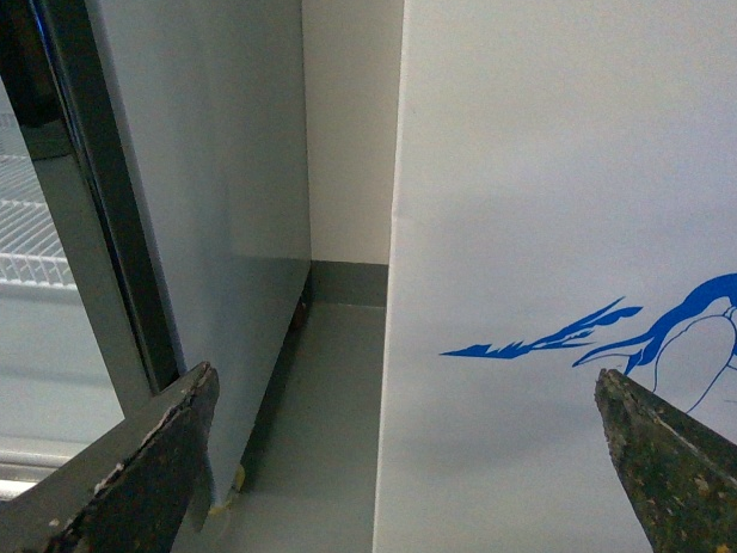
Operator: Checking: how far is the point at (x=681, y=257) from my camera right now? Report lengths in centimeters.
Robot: 25.8 cm
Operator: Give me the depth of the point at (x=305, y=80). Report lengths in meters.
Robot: 0.768 m
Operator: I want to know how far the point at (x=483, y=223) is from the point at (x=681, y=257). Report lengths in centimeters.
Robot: 11.0 cm
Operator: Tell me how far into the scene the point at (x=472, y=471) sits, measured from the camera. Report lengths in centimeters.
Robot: 36.2 cm
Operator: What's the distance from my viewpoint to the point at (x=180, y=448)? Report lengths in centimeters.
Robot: 8.3 cm
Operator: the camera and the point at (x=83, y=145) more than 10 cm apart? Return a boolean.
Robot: True
